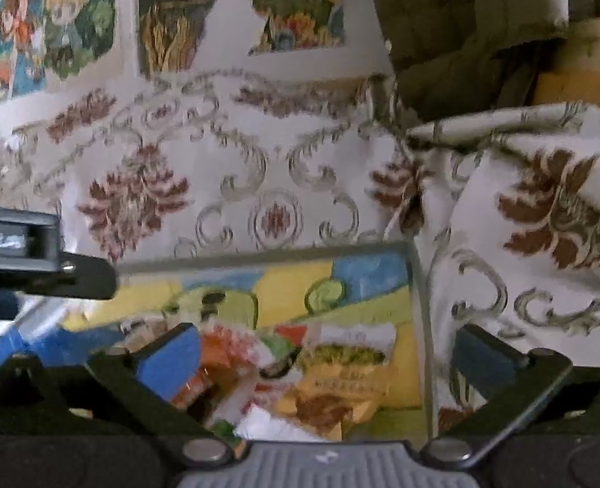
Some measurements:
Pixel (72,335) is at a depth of 14 inches.
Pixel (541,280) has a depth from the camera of 11 inches.
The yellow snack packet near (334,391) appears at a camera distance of 9 inches.
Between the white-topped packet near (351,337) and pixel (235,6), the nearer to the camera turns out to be the white-topped packet near (351,337).
